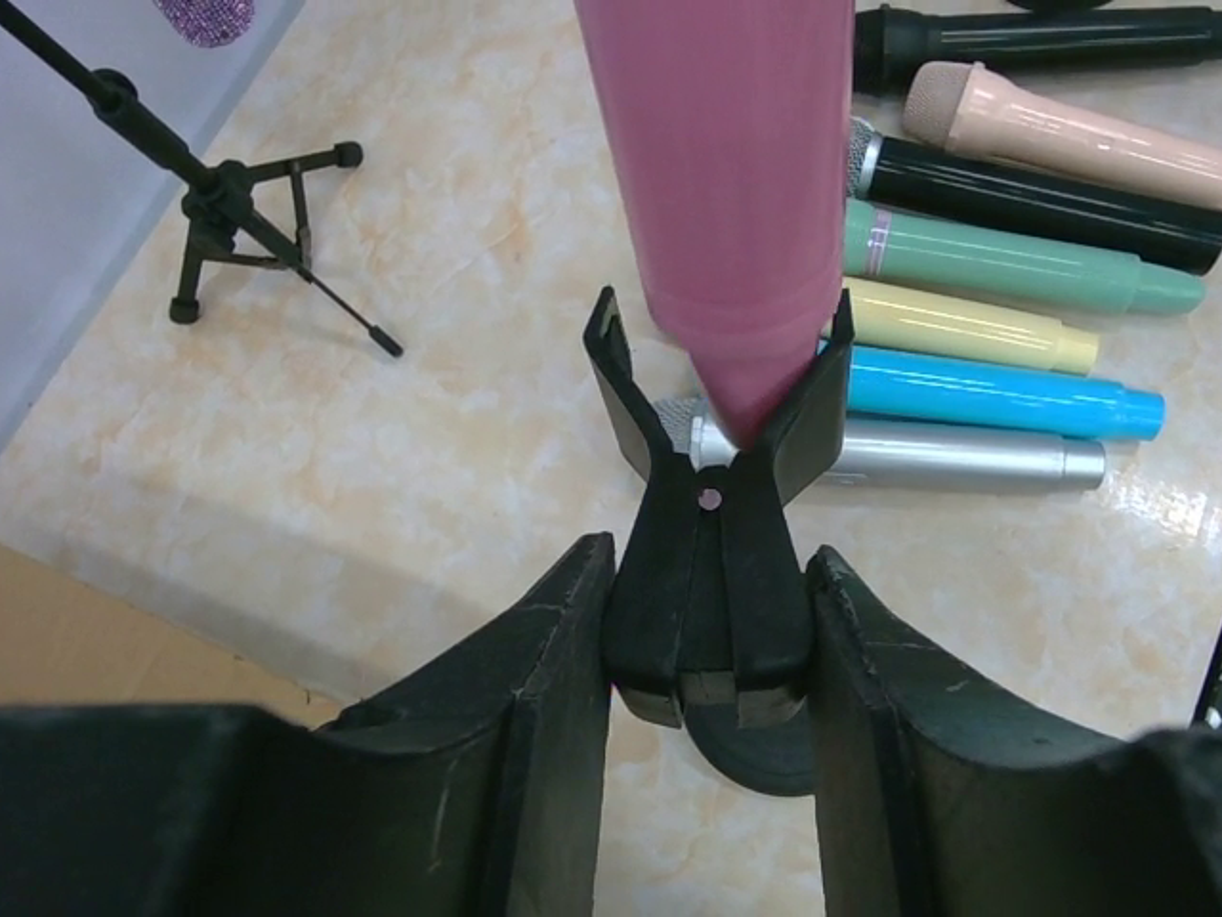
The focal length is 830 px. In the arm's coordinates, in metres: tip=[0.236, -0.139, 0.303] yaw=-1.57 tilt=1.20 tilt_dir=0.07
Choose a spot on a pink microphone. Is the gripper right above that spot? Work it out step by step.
Pink microphone: pixel (976, 115)
Going straight down, the gripper lands at: (706, 565)
Error right in the image: about 0.104 m
Error up in the image: about 0.293 m
Image right, in the arm's axes = (cos(yaw), sin(yaw)) = (cos(-1.57), sin(-1.57)) = (0.001, -1.000)
Image up, in the arm's axes = (-sin(yaw), cos(yaw)) = (1.000, 0.001)
Move = error right * image right + error up * image up = 0.104 * (0.001, -1.000) + 0.293 * (1.000, 0.001) = (0.293, -0.104) m
Target = tip + move = (0.236, -0.139) + (0.293, -0.104) = (0.529, -0.243) m
Length of the move = sqrt(0.293^2 + (-0.104)^2) = 0.311 m
Lined up (within 0.02 m)? 0.311 >= 0.02, so no
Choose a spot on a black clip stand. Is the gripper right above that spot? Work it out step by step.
Black clip stand: pixel (218, 201)
Going straight down, the gripper lands at: (706, 565)
Error right in the image: about -0.305 m
Error up in the image: about 0.245 m
Image right, in the arm's axes = (cos(yaw), sin(yaw)) = (cos(-1.57), sin(-1.57)) = (0.001, -1.000)
Image up, in the arm's axes = (-sin(yaw), cos(yaw)) = (1.000, 0.001)
Move = error right * image right + error up * image up = -0.305 * (0.001, -1.000) + 0.245 * (1.000, 0.001) = (0.245, 0.305) m
Target = tip + move = (0.236, -0.139) + (0.245, 0.305) = (0.481, 0.166) m
Length of the move = sqrt(0.245^2 + 0.305^2) = 0.391 m
Lined up (within 0.02 m)? 0.391 >= 0.02, so no
